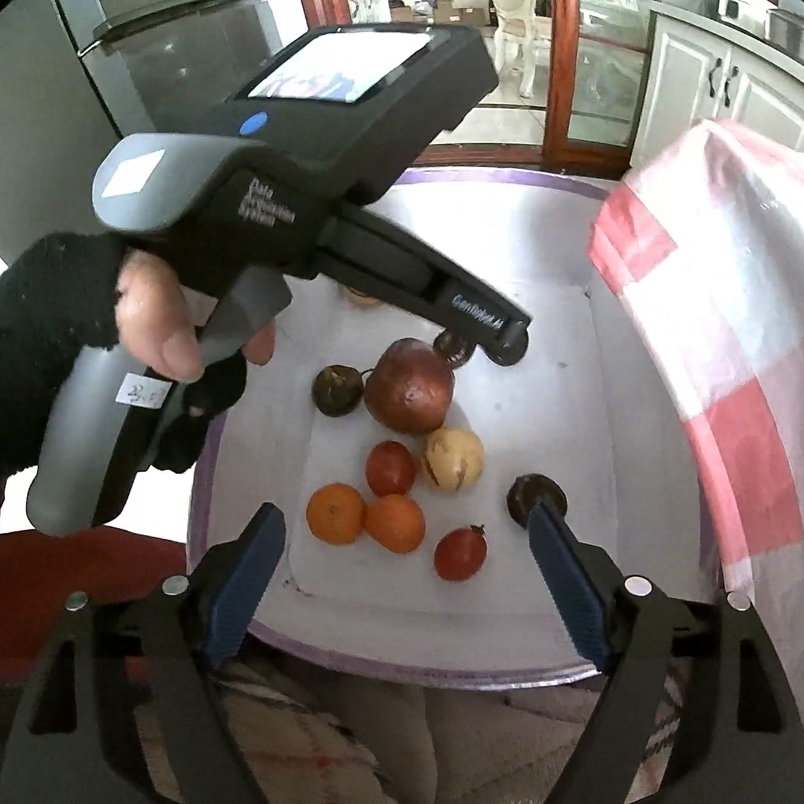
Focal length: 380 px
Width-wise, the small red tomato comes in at 0.034 metres.
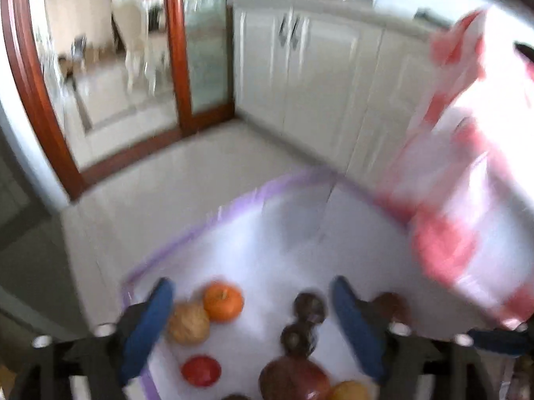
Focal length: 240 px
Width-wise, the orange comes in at 0.042 metres.
